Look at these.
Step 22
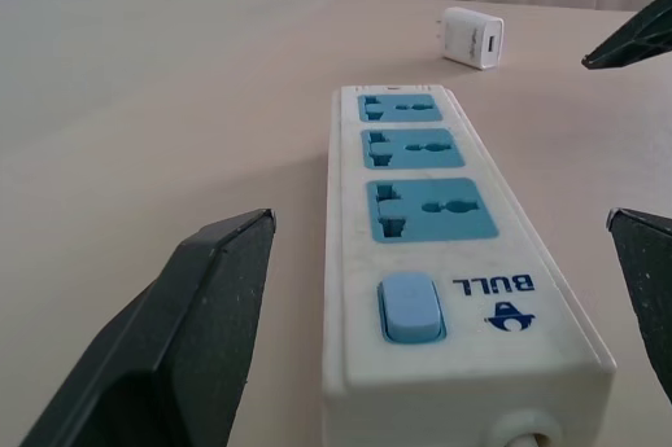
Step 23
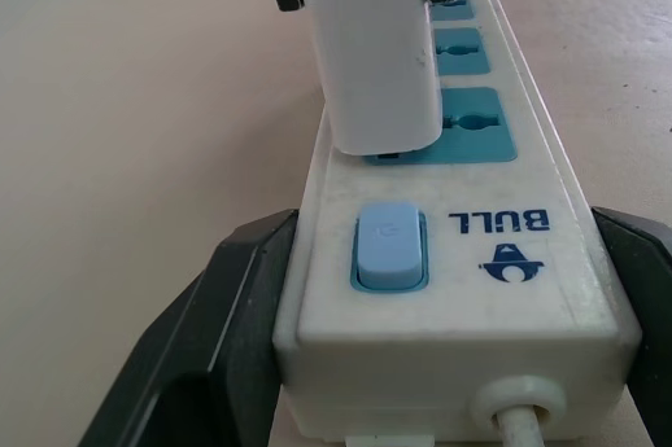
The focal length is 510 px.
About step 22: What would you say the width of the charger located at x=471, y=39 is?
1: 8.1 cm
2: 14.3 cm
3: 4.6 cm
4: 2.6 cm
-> 3
